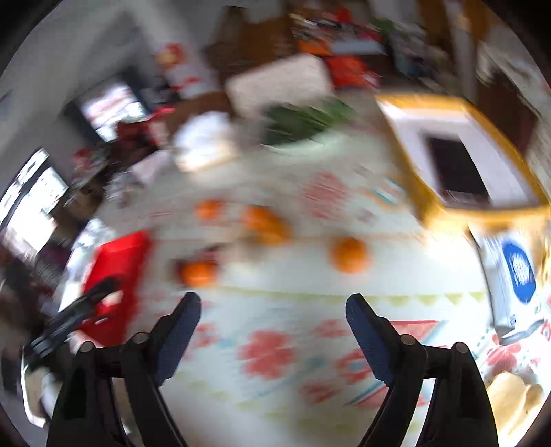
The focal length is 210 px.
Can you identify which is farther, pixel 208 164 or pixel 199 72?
pixel 199 72

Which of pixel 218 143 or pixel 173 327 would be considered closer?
pixel 173 327

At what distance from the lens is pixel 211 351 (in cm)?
20.4

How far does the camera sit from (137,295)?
0.303 m

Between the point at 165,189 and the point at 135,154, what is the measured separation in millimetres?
3403

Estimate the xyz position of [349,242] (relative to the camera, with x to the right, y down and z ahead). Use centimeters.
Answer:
(7.2, 0.5, 19.1)

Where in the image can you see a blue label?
(516, 271)

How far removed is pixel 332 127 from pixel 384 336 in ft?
1.135

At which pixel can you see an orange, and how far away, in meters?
[349, 253], 0.185 meters

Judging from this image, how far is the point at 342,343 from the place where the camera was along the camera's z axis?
165 mm

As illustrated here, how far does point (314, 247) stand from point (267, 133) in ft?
0.856

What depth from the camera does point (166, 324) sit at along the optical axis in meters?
0.080

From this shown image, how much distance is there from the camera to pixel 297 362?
169mm

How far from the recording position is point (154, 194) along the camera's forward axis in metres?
0.523

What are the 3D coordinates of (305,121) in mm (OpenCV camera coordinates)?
(57, -198, 321)

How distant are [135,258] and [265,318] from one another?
0.859ft

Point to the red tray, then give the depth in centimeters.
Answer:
(117, 261), 39.3 centimeters

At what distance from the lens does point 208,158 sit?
0.453 metres

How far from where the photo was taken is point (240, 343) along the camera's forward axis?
0.653ft

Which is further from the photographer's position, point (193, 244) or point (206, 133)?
point (206, 133)
